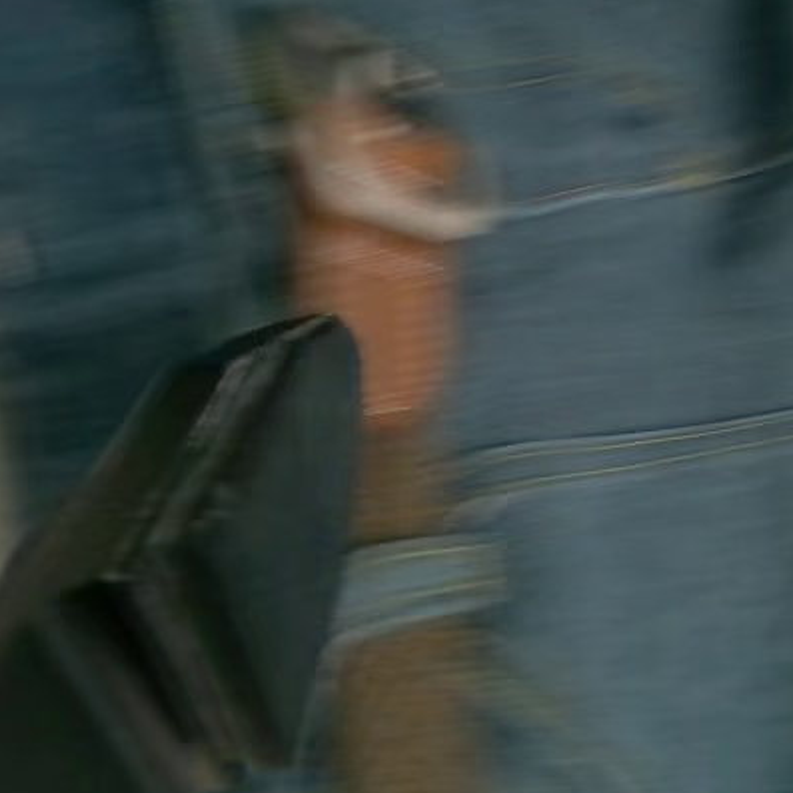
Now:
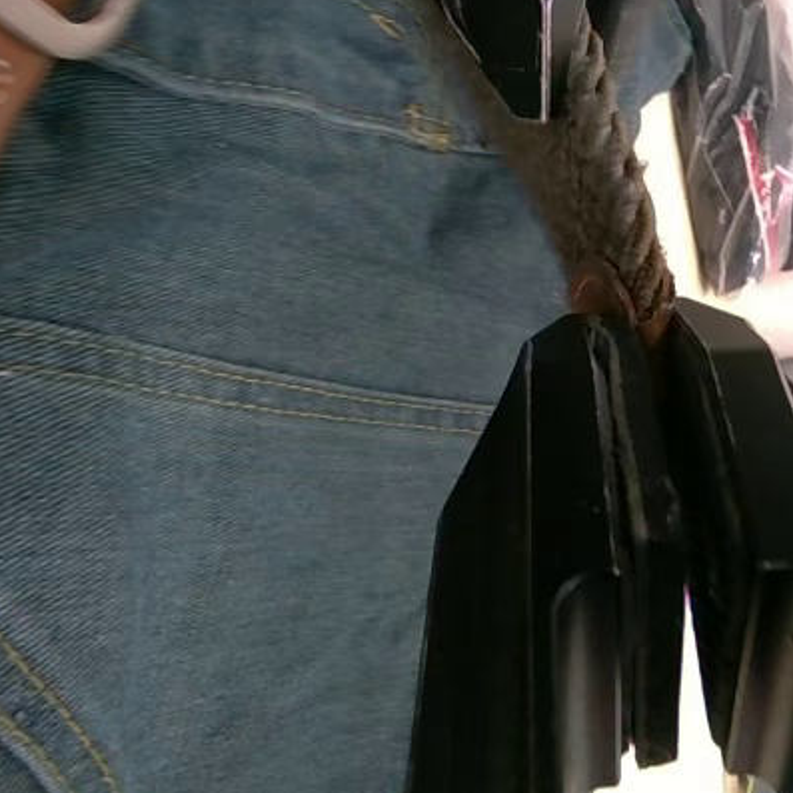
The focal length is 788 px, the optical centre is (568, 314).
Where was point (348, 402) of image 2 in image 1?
[681, 445]
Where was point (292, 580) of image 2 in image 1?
[681, 619]
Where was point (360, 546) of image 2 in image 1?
[721, 575]
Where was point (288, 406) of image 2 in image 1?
[642, 462]
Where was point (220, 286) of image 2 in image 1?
[571, 369]
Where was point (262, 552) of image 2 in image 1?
[655, 599]
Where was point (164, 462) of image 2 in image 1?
[574, 537]
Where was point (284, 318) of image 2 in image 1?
[620, 383]
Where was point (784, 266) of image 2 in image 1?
out of view
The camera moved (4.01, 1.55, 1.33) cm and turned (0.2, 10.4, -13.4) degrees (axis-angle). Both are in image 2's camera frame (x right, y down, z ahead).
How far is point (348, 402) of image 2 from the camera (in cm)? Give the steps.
In image 1: (681, 445)
Lens distortion: small
With the camera's turn undone = (681, 445) rotated by (-0.2, -10.4, 13.4) degrees = (505, 453)
Disparity in x = 505 - 348 = 157 px
Pixels from centre = 505 - 568 = -63 px
Depth = (focal length * move right - pixels from centre * move ahead) / disparity = (788 * 4.01 - (-63) * 1.33) / 157 = (3159.88 - (-83.79)) / 157 = 3243.67 / 157 = 20.7 cm
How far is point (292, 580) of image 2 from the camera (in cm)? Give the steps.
In image 1: (681, 619)
Lens distortion: small
With the camera's turn undone = (681, 619) rotated by (-0.2, -10.4, 13.4) degrees = (465, 623)
Disparity in x = 465 - 292 = 173 px
Pixels from centre = 465 - 568 = -103 px
Depth = (focal length * move right - pixels from centre * move ahead) / disparity = (788 * 4.01 - (-103) * 1.33) / 173 = (3159.88 - (-136.99)) / 173 = 3296.87 / 173 = 19.1 cm
